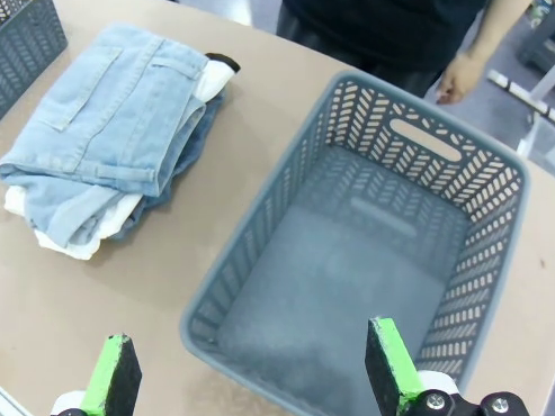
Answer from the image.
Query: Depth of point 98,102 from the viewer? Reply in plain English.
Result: The z-distance from the camera to point 98,102 is 41.9 centimeters.
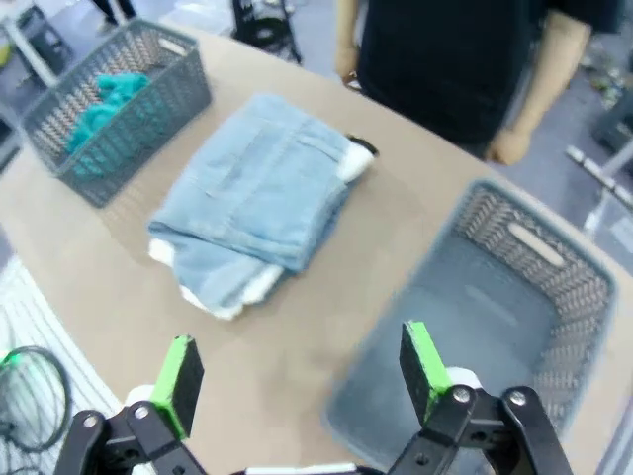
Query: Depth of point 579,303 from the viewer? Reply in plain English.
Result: The z-distance from the camera to point 579,303 is 37.2 centimeters.
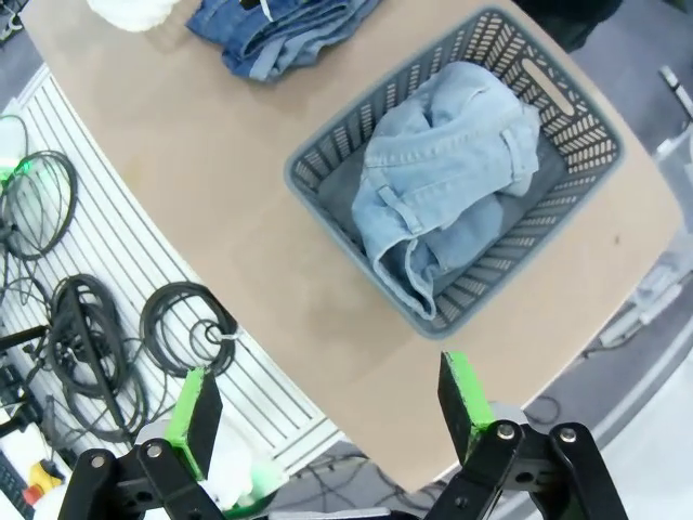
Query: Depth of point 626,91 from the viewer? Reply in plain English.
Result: The z-distance from the camera to point 626,91 is 126.8 centimeters.
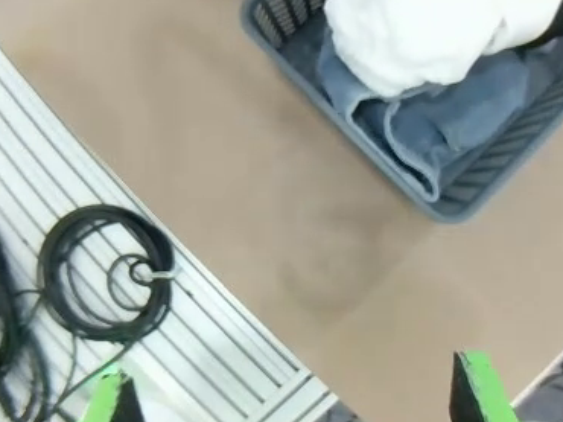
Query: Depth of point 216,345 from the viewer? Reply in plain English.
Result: The z-distance from the camera to point 216,345 is 65.7 centimeters.
